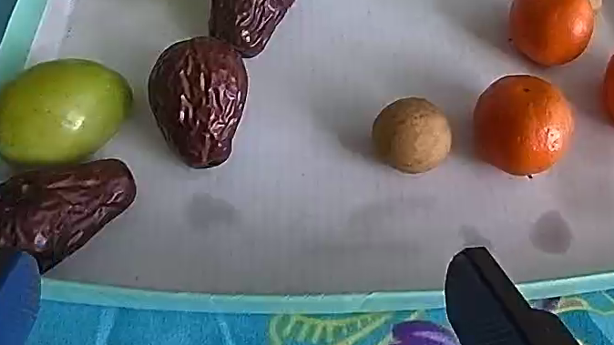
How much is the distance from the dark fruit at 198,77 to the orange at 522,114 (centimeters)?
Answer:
Estimated: 10.8 centimeters.
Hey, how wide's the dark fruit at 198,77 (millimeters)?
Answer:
32 millimeters
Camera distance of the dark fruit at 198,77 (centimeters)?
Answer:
Looks like 18.6 centimeters.
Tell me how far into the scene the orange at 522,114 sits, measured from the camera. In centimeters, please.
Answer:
16.5 centimeters, roughly.
